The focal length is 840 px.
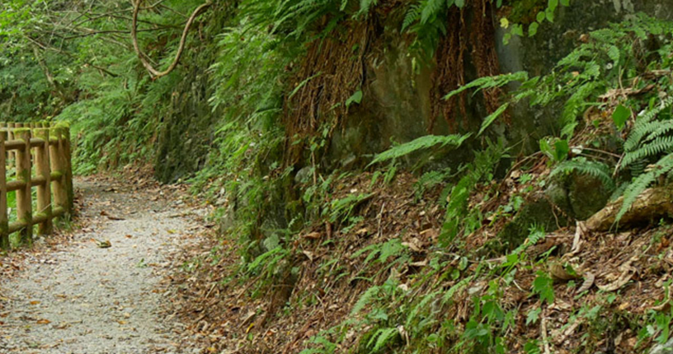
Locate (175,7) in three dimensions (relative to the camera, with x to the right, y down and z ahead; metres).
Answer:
(-2.68, -2.81, 13.72)

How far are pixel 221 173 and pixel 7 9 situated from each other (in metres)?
4.63

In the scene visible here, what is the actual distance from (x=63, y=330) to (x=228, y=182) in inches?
135

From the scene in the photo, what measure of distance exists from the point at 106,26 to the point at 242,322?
1142 centimetres

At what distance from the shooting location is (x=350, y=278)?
617 centimetres

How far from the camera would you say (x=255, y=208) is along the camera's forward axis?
809cm

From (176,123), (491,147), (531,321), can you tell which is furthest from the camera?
(176,123)

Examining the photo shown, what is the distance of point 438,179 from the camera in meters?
6.07

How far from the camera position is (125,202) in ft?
50.1

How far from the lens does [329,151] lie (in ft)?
23.9

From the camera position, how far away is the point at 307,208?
288 inches

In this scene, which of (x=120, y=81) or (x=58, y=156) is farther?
(x=120, y=81)

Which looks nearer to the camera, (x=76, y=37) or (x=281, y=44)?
(x=281, y=44)

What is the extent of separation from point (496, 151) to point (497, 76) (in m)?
0.53

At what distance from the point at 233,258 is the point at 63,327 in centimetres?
194

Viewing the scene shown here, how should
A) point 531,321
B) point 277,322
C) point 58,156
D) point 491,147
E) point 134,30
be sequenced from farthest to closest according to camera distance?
point 58,156
point 134,30
point 277,322
point 491,147
point 531,321

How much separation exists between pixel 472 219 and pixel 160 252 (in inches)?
248

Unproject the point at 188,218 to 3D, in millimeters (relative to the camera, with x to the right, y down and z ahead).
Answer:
(-2328, 656, 12988)

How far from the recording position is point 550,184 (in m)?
5.04

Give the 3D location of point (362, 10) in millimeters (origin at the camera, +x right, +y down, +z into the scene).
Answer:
(167, -1248, 6473)

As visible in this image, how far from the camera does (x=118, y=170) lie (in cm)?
1899

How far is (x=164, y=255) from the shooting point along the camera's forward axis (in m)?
10.6

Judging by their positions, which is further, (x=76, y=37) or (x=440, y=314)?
(x=76, y=37)
